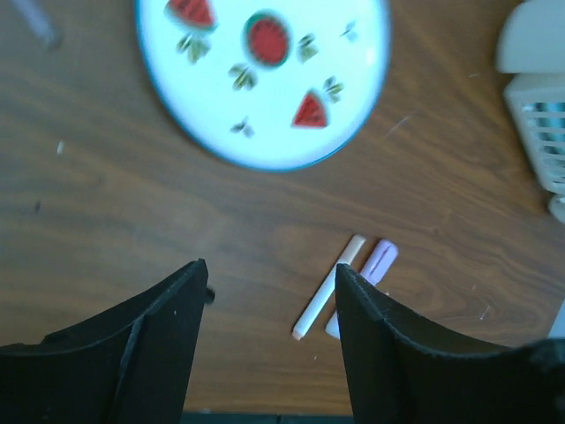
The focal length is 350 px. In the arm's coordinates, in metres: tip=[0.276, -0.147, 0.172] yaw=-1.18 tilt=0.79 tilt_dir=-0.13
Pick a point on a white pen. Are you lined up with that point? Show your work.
White pen: pixel (351, 249)
Spot straight below the gripper: (192, 215)
Gap right in the picture ≈ 0.160 m
Gap up in the picture ≈ -0.047 m
Picture right, in the arm's axes = (cos(yaw), sin(yaw)) = (cos(-1.18), sin(-1.18)) = (0.381, -0.925)
Picture up, in the arm's axes = (-sin(yaw), cos(yaw)) = (0.925, 0.381)
Move = gap right × picture right + gap up × picture up = 0.160 × (0.381, -0.925) + (-0.047) × (0.925, 0.381) = (0.017, -0.166) m
Target = tip + move = (0.276, -0.147) + (0.017, -0.166) = (0.293, -0.313) m
Distance to move = √(0.017² + (-0.166)²) = 0.167 m
Lined up (within 0.02 m)? 0.167 ≥ 0.02, so no
